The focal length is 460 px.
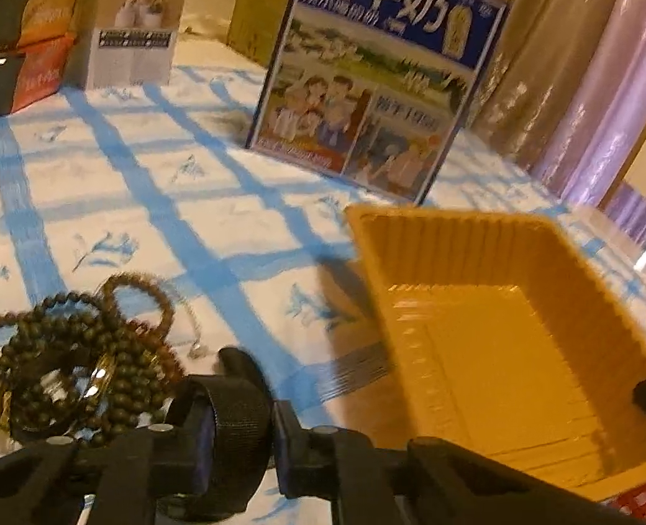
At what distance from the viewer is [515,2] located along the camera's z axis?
62.59 inches

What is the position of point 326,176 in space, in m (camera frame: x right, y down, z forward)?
(0.005, -0.102, 0.542)

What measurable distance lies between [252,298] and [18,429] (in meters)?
0.190

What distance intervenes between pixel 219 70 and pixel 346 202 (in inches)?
17.92

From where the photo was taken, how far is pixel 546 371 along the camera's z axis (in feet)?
1.128

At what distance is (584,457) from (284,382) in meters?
0.228

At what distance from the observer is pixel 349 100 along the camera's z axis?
0.496m

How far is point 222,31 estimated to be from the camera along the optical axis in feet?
3.596

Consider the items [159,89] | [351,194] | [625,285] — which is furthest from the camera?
[625,285]

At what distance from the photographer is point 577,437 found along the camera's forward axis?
0.292 metres

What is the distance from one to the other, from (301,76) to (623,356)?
41.5 cm

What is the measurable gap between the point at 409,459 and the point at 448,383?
0.248m

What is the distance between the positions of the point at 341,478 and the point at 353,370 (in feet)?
0.754

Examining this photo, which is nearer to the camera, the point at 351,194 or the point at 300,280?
the point at 300,280

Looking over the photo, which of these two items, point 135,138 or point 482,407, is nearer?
point 482,407

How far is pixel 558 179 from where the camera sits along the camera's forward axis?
5.281 feet

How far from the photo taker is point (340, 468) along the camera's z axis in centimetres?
8.4

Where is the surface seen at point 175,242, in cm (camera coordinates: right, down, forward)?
(-11.4, -1.6, 34.6)

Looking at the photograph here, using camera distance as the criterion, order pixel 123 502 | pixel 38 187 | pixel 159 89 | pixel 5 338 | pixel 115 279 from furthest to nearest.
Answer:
pixel 159 89, pixel 38 187, pixel 115 279, pixel 5 338, pixel 123 502

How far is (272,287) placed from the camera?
344 millimetres

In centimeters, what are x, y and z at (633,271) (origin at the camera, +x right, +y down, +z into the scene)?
(62.3, 0.6, 76.8)

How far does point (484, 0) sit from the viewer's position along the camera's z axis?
0.419m

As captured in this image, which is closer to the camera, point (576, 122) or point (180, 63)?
point (180, 63)
